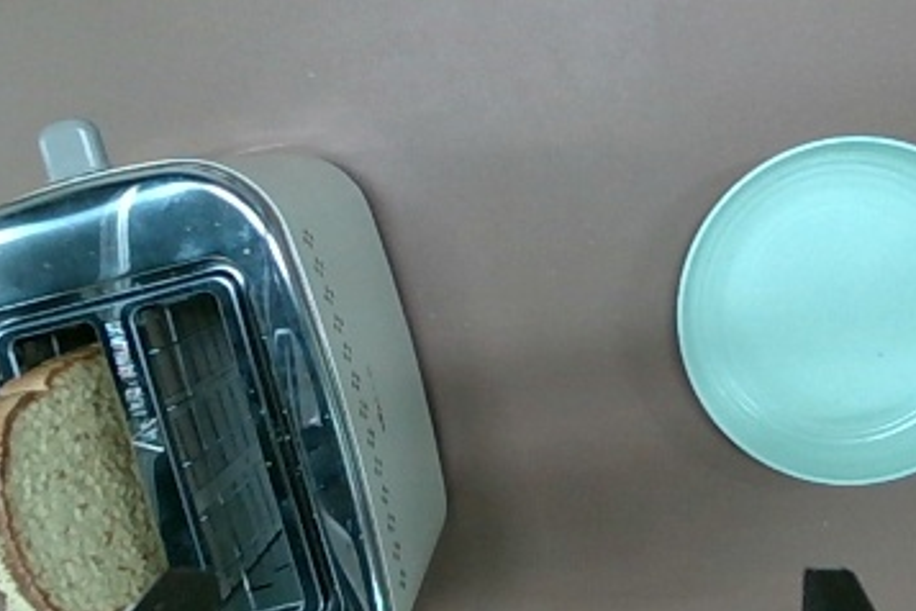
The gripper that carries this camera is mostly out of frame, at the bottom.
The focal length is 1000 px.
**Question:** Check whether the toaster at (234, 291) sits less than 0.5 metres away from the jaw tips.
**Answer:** Yes

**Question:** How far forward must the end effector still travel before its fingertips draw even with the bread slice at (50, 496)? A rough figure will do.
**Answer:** 0.21 metres or so.

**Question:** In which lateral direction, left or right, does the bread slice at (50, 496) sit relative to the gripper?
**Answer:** Hmm, left.

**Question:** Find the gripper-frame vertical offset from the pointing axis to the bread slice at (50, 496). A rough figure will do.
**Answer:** Go 0.06 metres down.

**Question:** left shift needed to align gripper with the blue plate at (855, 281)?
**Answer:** No

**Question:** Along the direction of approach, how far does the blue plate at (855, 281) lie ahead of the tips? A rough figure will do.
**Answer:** 0.41 metres from the fingertips.

